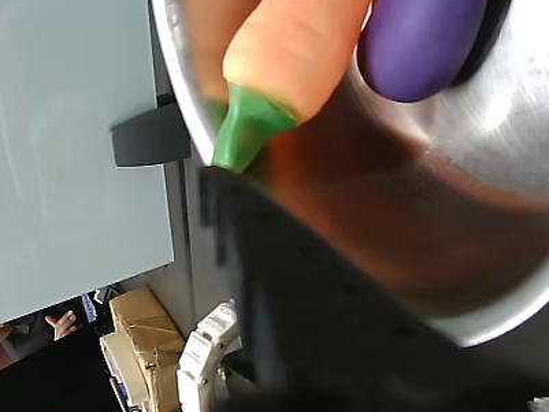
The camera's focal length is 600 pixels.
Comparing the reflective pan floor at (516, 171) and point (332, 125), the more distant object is point (332, 125).
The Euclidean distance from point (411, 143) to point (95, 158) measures 32.7 centimeters.
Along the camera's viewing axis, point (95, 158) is 50.9 centimeters out.
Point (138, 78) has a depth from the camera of 49.4 centimeters.
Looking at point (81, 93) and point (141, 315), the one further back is point (141, 315).
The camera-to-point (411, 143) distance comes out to 27.0 centimeters.
